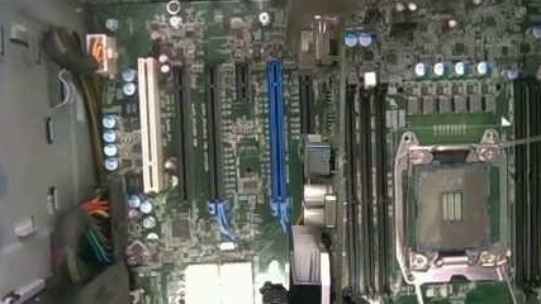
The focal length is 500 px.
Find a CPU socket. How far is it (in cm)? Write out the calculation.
Position in the image: (449, 185)
Endpoints: (450, 144), (453, 276)
Span in the image = √((453 - 450)² + (276 - 144)²) = 132 px
Actual span ≈ 8.7 cm
Distance = focal length × actual span / span in the image = 500 × 8.7 / 132 = 33.0 cm
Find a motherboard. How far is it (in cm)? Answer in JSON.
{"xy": [426, 145], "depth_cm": 33.3}
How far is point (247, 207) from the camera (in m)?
0.333
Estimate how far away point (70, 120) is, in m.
0.300
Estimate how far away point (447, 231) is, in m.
0.335
